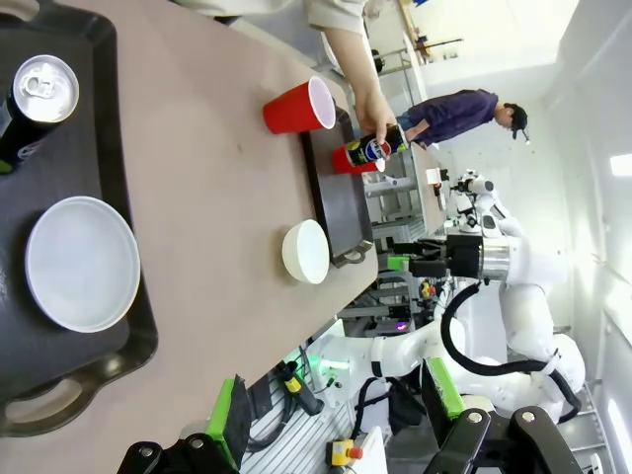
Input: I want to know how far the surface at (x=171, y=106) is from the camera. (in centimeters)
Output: ~43.9 cm
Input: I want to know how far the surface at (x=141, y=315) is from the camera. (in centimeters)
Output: ~35.3 cm
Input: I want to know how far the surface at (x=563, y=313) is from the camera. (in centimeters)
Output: ~378.5 cm
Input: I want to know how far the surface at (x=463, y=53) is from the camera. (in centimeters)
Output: ~332.2 cm
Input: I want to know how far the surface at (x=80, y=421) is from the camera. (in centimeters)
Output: ~27.7 cm
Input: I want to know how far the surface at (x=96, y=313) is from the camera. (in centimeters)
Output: ~29.8 cm
